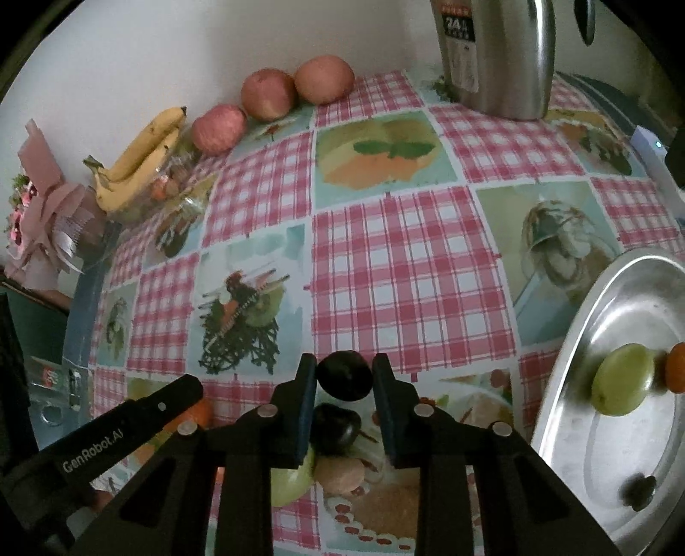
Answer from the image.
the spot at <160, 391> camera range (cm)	11.8
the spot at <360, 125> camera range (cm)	22.7
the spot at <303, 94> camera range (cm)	25.4
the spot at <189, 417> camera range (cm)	14.0
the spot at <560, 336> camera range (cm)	11.5
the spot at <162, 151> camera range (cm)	26.8
